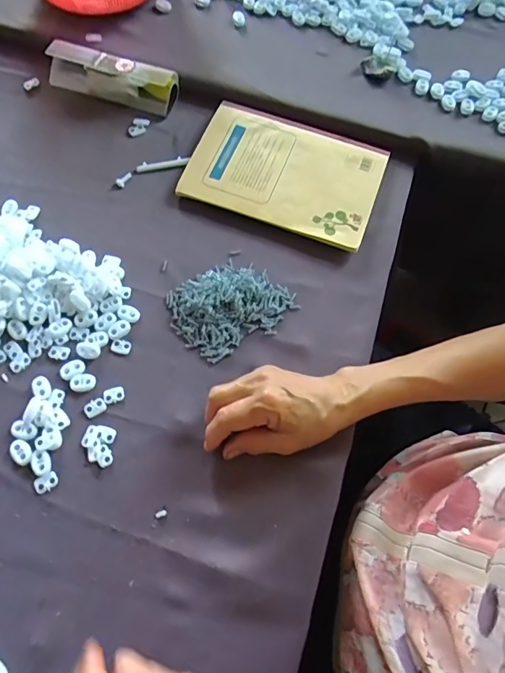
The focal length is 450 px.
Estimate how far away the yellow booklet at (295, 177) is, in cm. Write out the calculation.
Endpoints: (196, 147), (373, 205)
True span ~ 20.9 cm
Apparent span = sqrt((373 - 196)**2 + (205 - 147)**2) = 186 px
Distance from the camera = focal length * true span / apparent span = 450 * 20.9 / 186 = 50.6 cm
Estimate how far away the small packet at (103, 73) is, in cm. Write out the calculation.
Endpoints: (44, 53), (178, 92)
True span ~ 16.6 cm
Apparent span = sqrt((178 - 44)**2 + (92 - 53)**2) = 140 px
Distance from the camera = focal length * true span / apparent span = 450 * 16.6 / 140 = 53.4 cm
